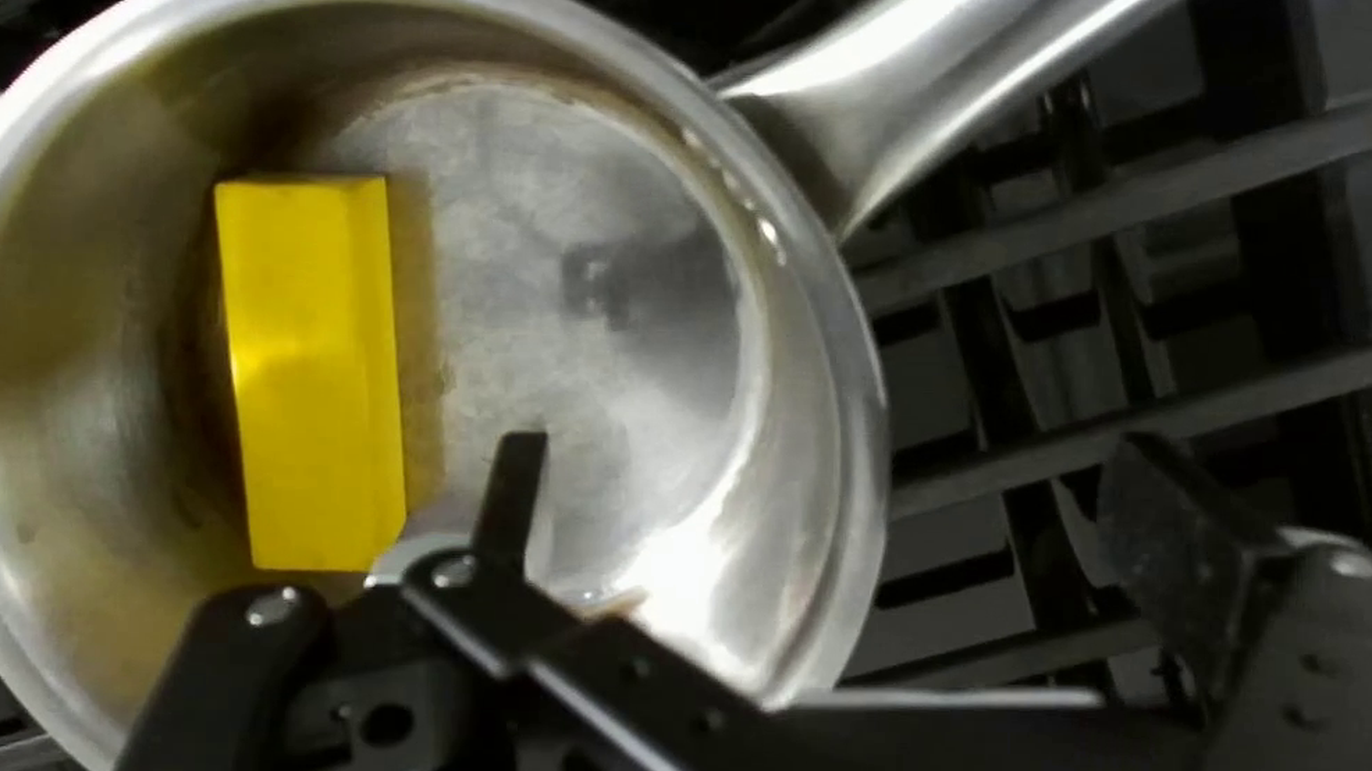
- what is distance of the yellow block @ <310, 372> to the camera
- 0.207 m
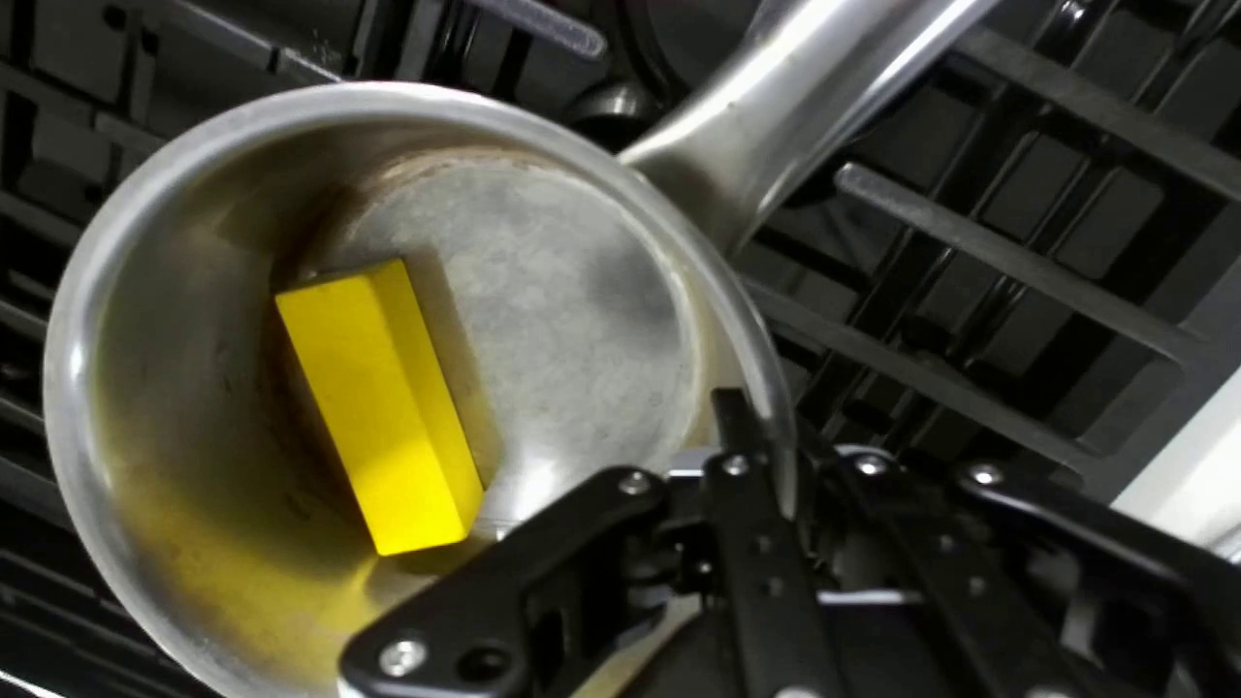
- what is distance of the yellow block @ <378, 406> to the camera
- 0.204 m
